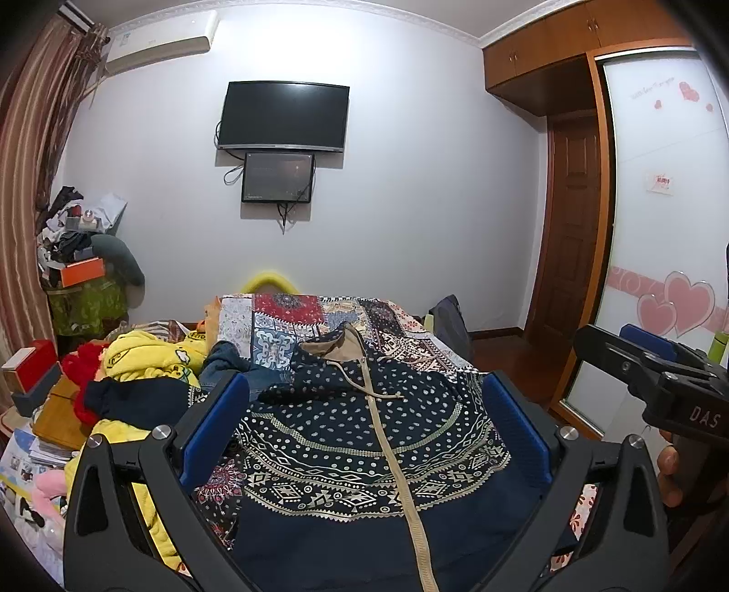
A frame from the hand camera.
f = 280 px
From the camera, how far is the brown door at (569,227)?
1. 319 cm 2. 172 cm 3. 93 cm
2. 172 cm

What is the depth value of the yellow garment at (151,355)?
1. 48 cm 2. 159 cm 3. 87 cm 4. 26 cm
1. 48 cm

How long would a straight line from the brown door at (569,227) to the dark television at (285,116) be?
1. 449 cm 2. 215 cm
2. 215 cm

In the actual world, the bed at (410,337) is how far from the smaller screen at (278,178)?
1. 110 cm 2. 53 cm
1. 110 cm

